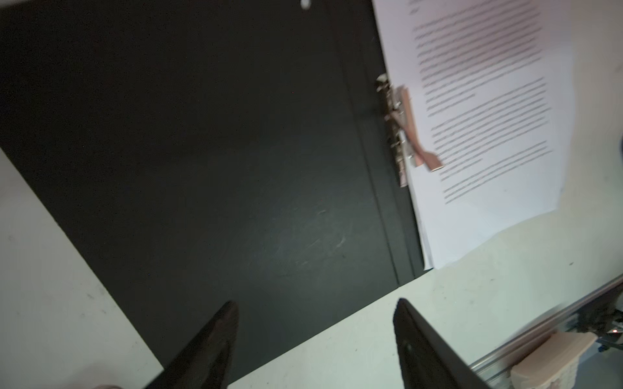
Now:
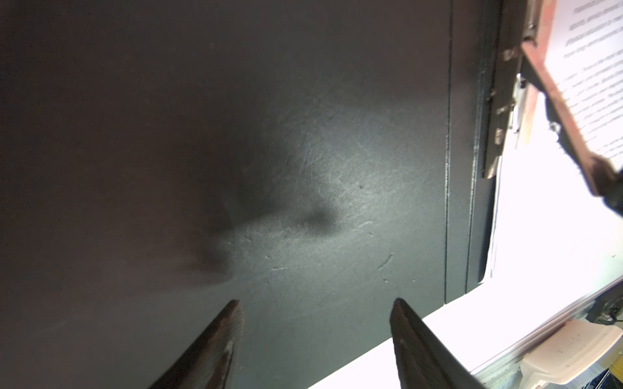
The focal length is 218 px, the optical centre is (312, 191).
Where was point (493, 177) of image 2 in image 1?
[406, 186]
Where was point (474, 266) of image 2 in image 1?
[416, 257]
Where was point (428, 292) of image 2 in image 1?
[380, 272]
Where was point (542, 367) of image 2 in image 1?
[526, 376]
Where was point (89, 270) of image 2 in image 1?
[175, 226]
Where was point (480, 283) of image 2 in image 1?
[425, 270]
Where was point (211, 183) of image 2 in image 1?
[234, 184]
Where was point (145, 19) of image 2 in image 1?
[214, 118]
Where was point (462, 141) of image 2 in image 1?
[375, 164]
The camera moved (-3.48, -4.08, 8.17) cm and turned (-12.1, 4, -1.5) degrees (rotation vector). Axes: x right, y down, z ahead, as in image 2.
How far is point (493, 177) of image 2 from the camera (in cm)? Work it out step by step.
Same point in image 1: (406, 186)
Lens distortion: small
Corrected for the turn = (406, 186) rotated by (12.1, -4, 1.5) degrees = (391, 142)
Disparity in x = 391 − 493 = -102 px
Pixels from centre = 391 − 312 = 79 px
Depth = (focal length × move right − pixels from centre × move ahead) / disparity = (218 × (-3.48) − 79 × 8.17) / (-102) = (-758.64 − 645.43) / (-102) = -1404.07 / (-102) = 13.8 cm
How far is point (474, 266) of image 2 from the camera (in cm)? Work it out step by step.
Same point in image 1: (416, 257)
Lens distortion: small
Corrected for the turn = (416, 257) rotated by (12.1, -4, 1.5) degrees = (393, 210)
Disparity in x = 393 − 474 = -81 px
Pixels from centre = 393 − 312 = 81 px
Depth = (focal length × move right − pixels from centre × move ahead) / disparity = (218 × (-3.48) − 81 × 8.17) / (-81) = (-758.64 − 661.77) / (-81) = -1420.41 / (-81) = 17.5 cm
